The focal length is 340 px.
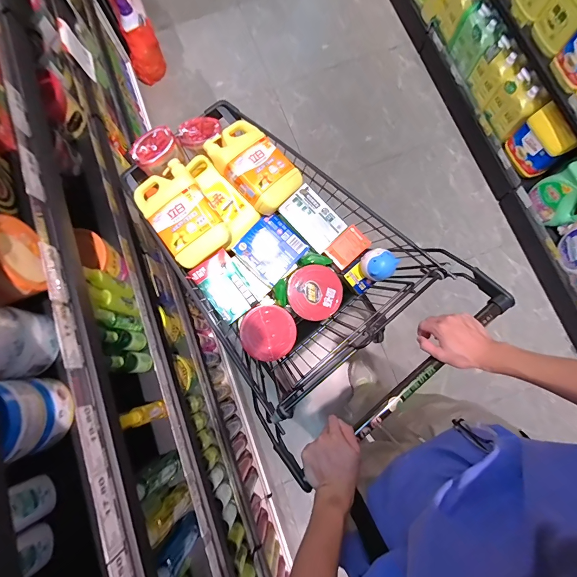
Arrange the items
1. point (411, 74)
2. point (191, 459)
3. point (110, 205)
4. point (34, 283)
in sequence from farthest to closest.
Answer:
1. point (411, 74)
2. point (110, 205)
3. point (191, 459)
4. point (34, 283)

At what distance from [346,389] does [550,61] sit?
1.440m

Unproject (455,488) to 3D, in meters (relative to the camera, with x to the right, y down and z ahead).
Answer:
(0.199, 0.238, 0.403)

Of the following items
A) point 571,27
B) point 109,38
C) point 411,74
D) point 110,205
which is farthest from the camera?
point 411,74

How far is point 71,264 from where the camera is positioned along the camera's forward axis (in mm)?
534

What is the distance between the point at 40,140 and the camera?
1.932 feet

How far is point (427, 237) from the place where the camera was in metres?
1.645

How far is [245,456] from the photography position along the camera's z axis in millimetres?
1260

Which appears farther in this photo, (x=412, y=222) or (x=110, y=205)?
(x=412, y=222)

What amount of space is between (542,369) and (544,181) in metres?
1.189

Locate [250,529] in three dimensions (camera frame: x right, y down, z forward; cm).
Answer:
(-10.2, 65.3, 91.6)

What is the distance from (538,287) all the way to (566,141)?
0.611m

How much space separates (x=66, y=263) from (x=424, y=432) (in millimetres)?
668

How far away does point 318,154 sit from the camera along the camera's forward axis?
1751 millimetres

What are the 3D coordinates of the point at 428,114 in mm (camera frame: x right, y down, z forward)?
(731, -906, 1762)

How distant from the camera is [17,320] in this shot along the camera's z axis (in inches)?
17.17

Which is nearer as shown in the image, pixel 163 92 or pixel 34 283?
pixel 34 283

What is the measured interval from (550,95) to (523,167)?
0.304 m

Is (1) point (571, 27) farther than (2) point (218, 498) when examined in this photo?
Yes

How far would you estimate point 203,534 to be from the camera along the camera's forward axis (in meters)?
0.653

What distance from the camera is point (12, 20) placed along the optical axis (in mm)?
641

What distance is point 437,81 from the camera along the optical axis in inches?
67.71
